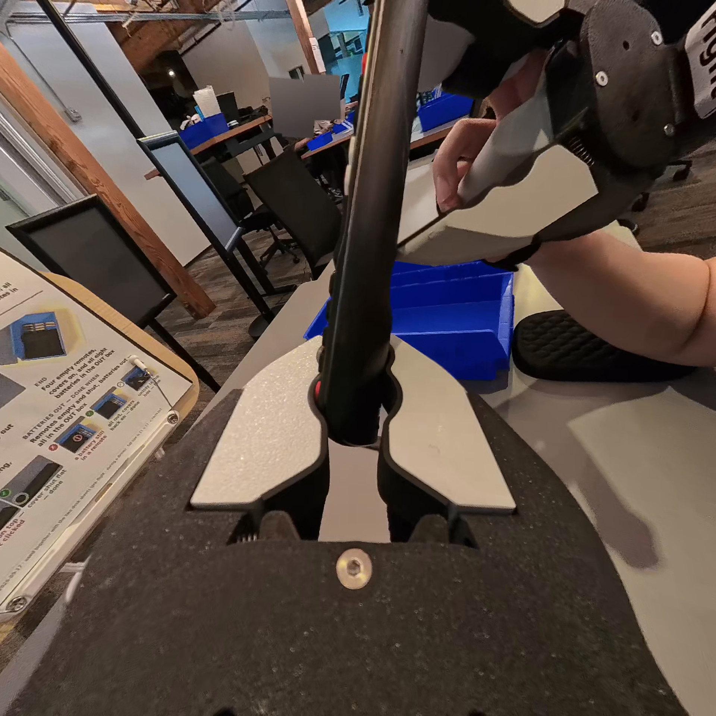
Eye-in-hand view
| the grey table located at 581,465 distance from viewpoint | 308 mm |
| the instruction board located at 58,407 depth estimate | 320 mm |
| the point at 680,429 or the blue bin located at 445,317 in front | the point at 680,429 |
| the black remote located at 371,232 or the point at 154,179 farther away | the point at 154,179 |
